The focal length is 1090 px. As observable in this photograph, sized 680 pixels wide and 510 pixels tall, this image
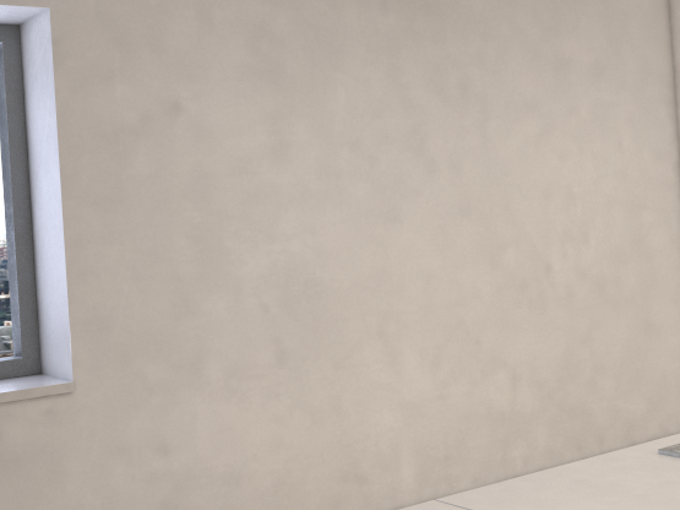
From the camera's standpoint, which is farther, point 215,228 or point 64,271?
point 215,228

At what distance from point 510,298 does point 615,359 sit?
0.83 meters

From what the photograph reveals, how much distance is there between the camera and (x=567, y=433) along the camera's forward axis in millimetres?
5634

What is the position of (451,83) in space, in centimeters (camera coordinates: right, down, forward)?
(54, -83, 524)

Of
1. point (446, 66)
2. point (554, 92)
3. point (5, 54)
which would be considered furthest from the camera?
point (554, 92)

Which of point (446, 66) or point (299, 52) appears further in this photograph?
point (446, 66)

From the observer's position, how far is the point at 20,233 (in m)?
4.52

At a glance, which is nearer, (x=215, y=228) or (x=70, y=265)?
(x=70, y=265)

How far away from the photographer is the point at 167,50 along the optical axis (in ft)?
14.6

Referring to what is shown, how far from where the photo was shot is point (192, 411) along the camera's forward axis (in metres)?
4.51

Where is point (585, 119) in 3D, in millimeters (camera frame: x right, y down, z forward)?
(1315, -726, 5724)

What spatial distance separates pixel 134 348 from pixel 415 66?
1.87 m

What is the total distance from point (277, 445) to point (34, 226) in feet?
4.44

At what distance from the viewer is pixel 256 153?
4.67 metres

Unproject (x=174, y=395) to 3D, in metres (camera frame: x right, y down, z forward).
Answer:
(-0.66, 0.56, 4.47)

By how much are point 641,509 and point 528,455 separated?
3126 millimetres

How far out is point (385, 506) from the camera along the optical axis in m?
5.01

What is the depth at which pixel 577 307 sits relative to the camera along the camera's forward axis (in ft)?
18.6

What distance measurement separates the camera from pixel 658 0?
606 centimetres

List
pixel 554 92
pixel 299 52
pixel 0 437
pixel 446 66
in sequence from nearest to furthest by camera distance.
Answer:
pixel 0 437 → pixel 299 52 → pixel 446 66 → pixel 554 92

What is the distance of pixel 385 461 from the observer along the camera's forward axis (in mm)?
5013

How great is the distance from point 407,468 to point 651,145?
2350 millimetres

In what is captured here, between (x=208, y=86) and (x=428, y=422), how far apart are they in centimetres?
187
